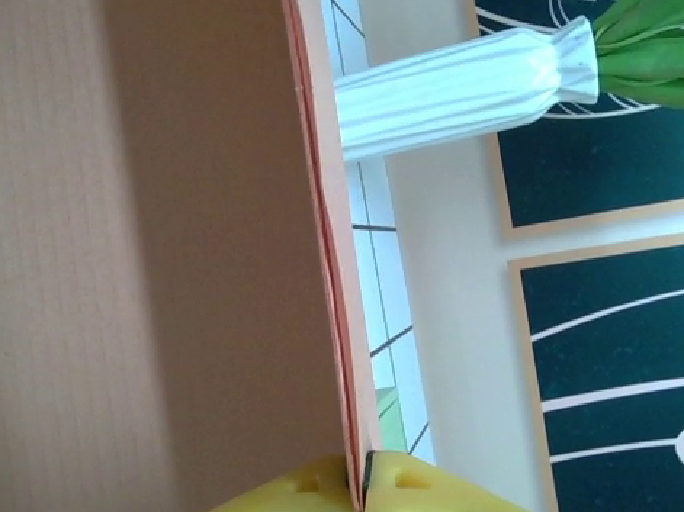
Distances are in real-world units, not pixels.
Judging from the image, how far is pixel (x=649, y=305) from pixel (x=504, y=303)? Answer in a sentence. Pixel (x=504, y=303) lies at a distance from pixel (x=649, y=305) of about 5.4 inches.
Relative to the camera, is pixel (x=524, y=61) nearer than pixel (x=657, y=457)? True or false? true
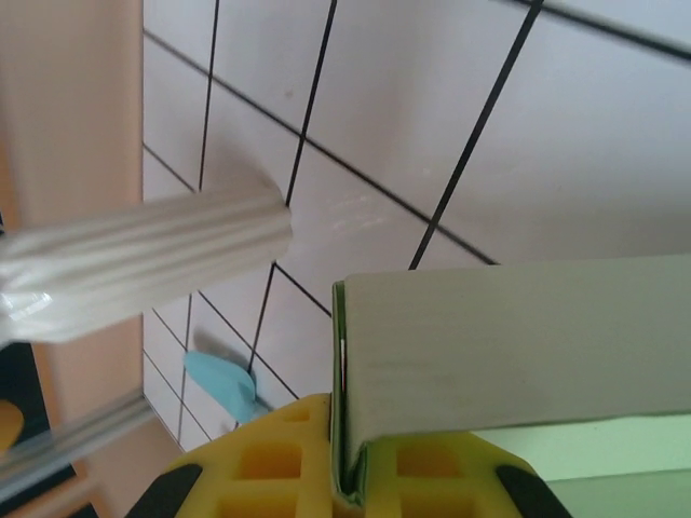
Judging from the image, how far is pixel (x=527, y=354) from pixel (x=398, y=250)? Answer in a sentence. Pixel (x=398, y=250) lies at a distance from pixel (x=527, y=354) of about 6.7 inches.
Relative to the camera, is pixel (x=55, y=64) nearer than pixel (x=398, y=250)? True or false? false
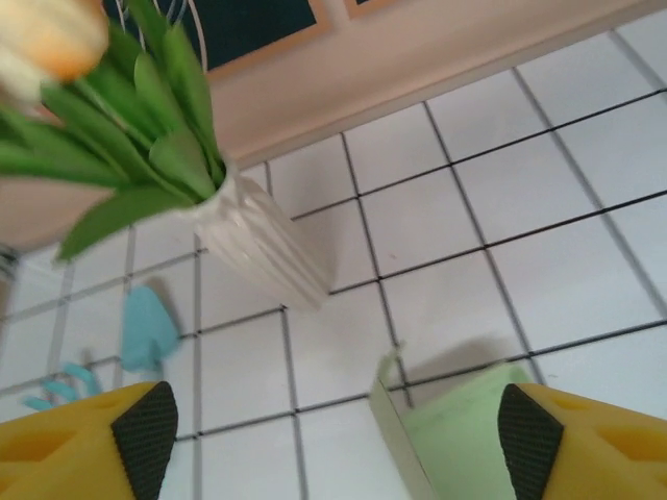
Judging from the image, how far is pixel (x=331, y=144) from pixel (x=296, y=294)? Answer in a sentence. Pixel (x=296, y=294) lies at a distance from pixel (x=331, y=144) of about 8.2 inches.
Relative to the camera, is pixel (x=140, y=97) nearer than pixel (x=331, y=144)? True or false? true
